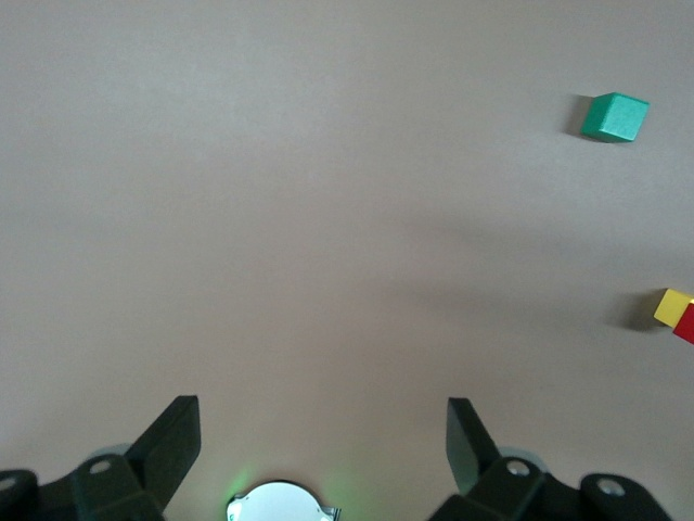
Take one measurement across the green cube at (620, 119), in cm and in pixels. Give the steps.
Real size ≈ 6.6 cm
Edges: (589, 109), (640, 126)
Size in pixels = √((640 − 589)² + (126 − 109)²) = 54 px
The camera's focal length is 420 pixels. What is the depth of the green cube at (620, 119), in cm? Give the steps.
Depth = focal length × real size / size in pixels = 420 × 6.6 / 54 = 51.3 cm
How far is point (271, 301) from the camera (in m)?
0.648
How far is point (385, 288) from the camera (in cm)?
63.9
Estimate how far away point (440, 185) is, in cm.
59.9
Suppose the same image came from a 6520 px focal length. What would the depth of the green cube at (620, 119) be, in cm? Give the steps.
Depth = focal length × real size / size in pixels = 6520 × 6.6 / 54 = 796.9 cm
